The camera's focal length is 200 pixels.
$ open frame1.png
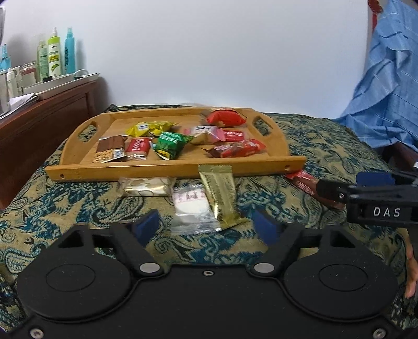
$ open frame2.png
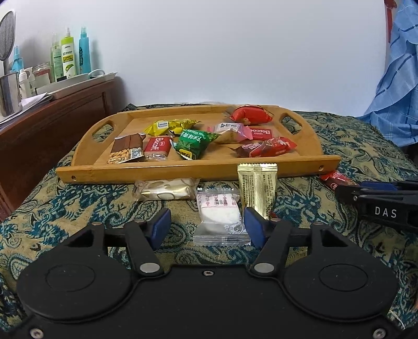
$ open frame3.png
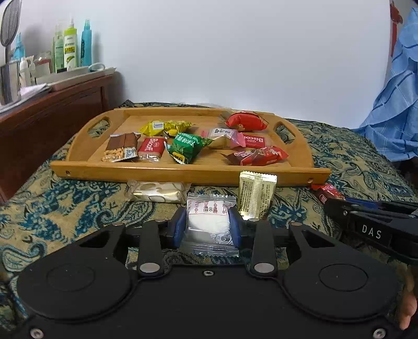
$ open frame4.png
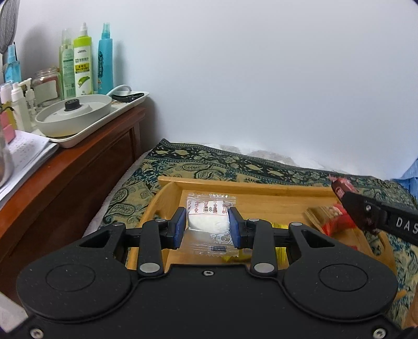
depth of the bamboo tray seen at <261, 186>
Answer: ~31.8 cm.
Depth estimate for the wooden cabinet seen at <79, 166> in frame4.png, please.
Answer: ~23.4 cm.
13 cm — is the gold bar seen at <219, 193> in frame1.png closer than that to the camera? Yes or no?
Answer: No.
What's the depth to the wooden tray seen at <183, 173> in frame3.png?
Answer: ~21.0 cm.
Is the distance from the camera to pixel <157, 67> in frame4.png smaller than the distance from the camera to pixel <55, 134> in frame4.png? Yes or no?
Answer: No.
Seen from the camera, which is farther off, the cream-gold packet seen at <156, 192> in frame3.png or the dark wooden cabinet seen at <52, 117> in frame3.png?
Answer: The dark wooden cabinet.
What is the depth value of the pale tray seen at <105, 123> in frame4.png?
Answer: ~31.3 cm.
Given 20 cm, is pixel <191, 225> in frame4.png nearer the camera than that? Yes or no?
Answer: Yes.
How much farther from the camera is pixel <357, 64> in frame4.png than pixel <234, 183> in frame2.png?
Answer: 12.9 cm.
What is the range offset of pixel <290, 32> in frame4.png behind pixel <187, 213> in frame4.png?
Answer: ~20.4 cm.
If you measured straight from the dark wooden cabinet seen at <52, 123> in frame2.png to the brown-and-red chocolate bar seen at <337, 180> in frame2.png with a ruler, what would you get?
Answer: ~50.5 cm.
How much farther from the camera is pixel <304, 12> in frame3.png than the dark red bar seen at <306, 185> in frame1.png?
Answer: 19.6 cm.
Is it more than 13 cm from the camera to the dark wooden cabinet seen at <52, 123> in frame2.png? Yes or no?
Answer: Yes.
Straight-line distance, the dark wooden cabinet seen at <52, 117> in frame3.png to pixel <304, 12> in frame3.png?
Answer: ~76.1 cm.
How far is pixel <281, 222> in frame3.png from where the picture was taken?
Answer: ~18.4 cm.
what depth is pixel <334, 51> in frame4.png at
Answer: ~34.5 cm.
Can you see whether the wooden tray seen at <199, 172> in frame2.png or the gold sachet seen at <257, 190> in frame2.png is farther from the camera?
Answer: The wooden tray.
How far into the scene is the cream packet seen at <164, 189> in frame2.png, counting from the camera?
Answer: ~18.8 cm.
